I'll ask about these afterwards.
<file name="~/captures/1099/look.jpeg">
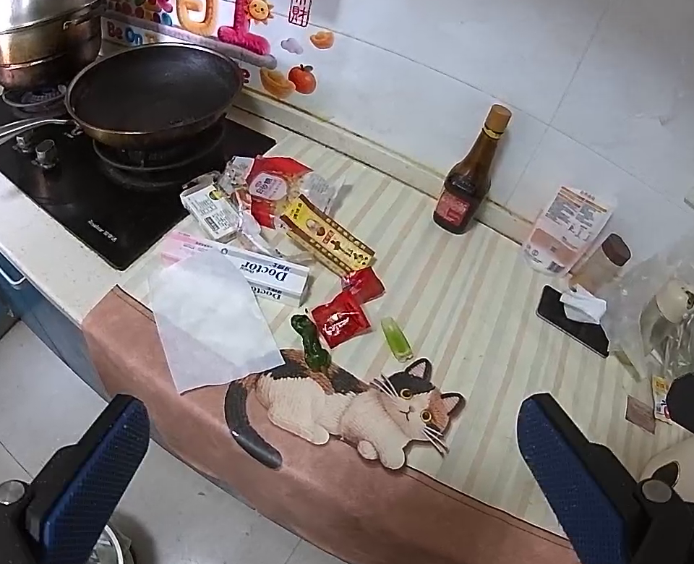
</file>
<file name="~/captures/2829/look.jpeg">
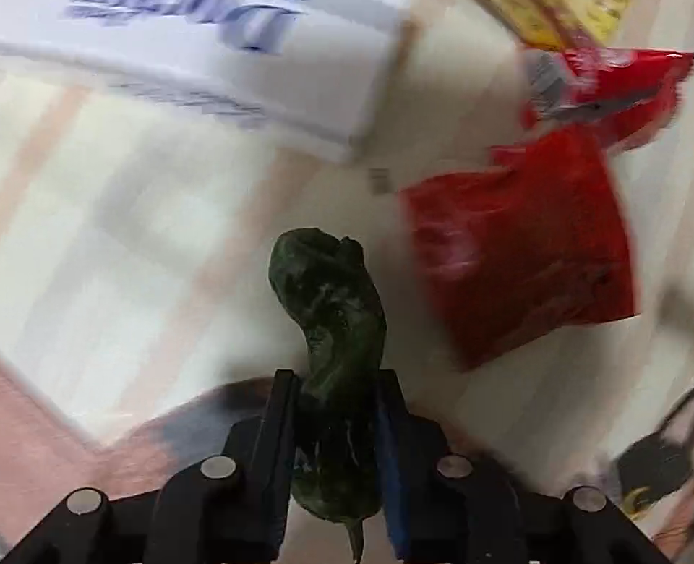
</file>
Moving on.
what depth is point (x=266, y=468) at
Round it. 8 cm
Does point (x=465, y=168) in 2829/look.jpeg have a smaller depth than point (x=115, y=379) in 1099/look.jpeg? yes
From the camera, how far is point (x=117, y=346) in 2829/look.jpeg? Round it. 14 cm
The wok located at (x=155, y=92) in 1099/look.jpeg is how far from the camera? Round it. 72 cm
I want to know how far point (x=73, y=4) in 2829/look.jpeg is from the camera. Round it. 12 cm
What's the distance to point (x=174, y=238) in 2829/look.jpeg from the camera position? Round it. 14 cm
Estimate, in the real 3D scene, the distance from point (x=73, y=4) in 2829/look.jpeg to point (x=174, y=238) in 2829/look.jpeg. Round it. 10 cm
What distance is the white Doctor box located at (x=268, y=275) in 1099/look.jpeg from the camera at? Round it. 59 cm
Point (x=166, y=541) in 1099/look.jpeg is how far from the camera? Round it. 100 cm
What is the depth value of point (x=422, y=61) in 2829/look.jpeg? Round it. 15 cm
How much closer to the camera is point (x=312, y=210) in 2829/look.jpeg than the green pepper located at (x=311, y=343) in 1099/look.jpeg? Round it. 43 cm
